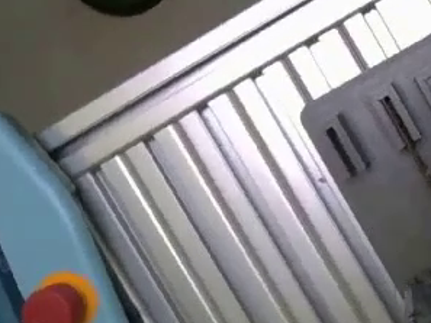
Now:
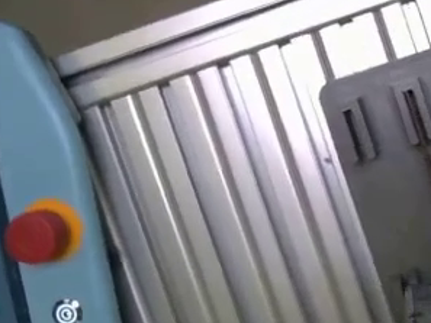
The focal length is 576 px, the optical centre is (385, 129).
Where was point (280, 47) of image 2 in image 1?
[254, 79]
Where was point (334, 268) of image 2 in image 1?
[350, 284]
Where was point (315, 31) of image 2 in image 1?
[284, 57]
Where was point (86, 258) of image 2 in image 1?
[106, 322]
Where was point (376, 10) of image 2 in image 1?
[339, 25]
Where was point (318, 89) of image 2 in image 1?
[298, 113]
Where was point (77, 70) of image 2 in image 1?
[63, 141]
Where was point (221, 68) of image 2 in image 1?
[201, 112]
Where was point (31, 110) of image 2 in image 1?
[24, 190]
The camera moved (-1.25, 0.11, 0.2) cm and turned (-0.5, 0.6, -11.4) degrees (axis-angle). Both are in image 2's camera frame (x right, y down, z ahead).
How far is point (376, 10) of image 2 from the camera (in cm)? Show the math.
In image 1: (339, 25)
Lens distortion: small
Without the rotation = (339, 25) rotated by (0.5, -0.6, 11.4) degrees = (355, 12)
Parallax in x = 355 - 376 = -21 px
Pixels from centre = 355 - 385 = -30 px
Depth = (focal length * move right - pixels from centre * move ahead) / parallax = (576 * (-1.25) - (-30) * 0.2) / (-21) = (-720 - (-6)) / (-21) = -714 / (-21) = 34.0 cm
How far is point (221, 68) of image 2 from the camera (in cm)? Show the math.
In image 1: (201, 112)
Lens distortion: small
Without the rotation = (201, 112) rotated by (0.5, -0.6, 11.4) degrees = (202, 70)
Parallax in x = 202 - 221 = -19 px
Pixels from centre = 202 - 385 = -183 px
Depth = (focal length * move right - pixels from centre * move ahead) / parallax = (576 * (-1.25) - (-183) * 0.2) / (-19) = (-720 - (-36.6)) / (-19) = -683.4 / (-19) = 36.0 cm
